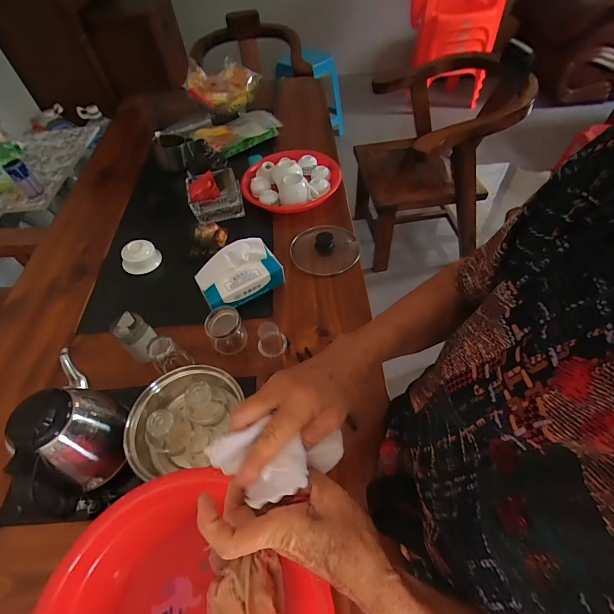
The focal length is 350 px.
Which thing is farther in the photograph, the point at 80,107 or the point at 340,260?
the point at 80,107

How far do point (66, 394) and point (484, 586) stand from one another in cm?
50.4

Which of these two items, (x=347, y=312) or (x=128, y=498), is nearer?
(x=128, y=498)

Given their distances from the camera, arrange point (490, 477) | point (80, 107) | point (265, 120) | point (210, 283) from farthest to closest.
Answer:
point (80, 107), point (265, 120), point (210, 283), point (490, 477)

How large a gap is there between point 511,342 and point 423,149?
1037 millimetres

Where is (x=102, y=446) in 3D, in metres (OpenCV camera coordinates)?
(-0.286, 0.195, 0.488)

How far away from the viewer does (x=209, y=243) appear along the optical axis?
0.785m

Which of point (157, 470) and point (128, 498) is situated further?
point (157, 470)

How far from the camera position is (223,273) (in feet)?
2.147

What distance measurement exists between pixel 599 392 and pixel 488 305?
13.4 centimetres

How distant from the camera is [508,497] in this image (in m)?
0.231

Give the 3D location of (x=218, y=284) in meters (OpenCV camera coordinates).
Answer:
(-0.166, -0.043, 0.657)

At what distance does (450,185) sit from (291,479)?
55.92 inches

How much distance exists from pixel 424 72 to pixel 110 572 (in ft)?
6.219

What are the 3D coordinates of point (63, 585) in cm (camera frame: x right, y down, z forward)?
(-26.5, 30.2, 38.1)

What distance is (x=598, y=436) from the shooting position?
0.575 ft

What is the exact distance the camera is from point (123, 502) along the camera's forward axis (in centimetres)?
42.0

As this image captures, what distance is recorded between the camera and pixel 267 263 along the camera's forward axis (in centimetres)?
68.1

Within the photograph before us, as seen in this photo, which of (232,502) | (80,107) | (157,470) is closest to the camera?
(232,502)

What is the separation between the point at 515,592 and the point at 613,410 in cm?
14.2

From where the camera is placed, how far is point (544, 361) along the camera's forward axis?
0.692 ft

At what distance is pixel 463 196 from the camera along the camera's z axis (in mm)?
1375

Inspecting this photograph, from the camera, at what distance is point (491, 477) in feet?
0.825
